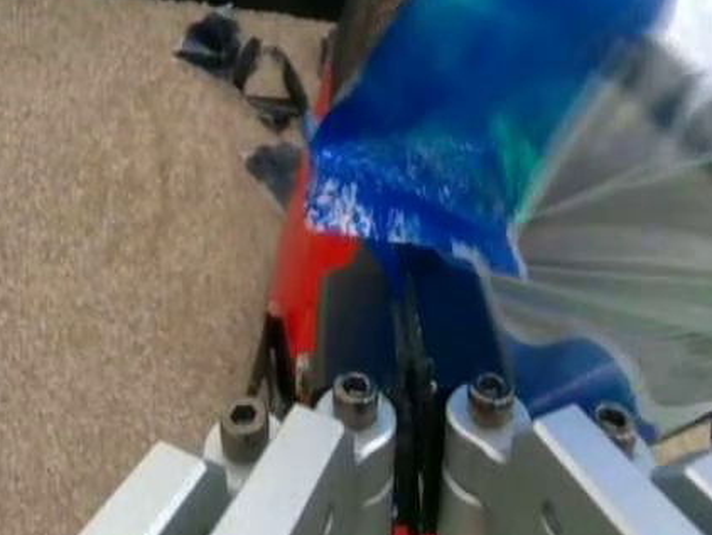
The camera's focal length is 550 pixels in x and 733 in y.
The scene depth at point column 567, row 287 is 124 mm.
The camera sees point column 517, row 218 at a depth of 116 mm.
Point column 199, row 191 sits 375 mm from the camera.
Judging by eye, point column 61, row 362 is 303 mm from the camera.
Of point column 378, row 429 and point column 161, row 302, the more remote from the camera is point column 161, row 302.
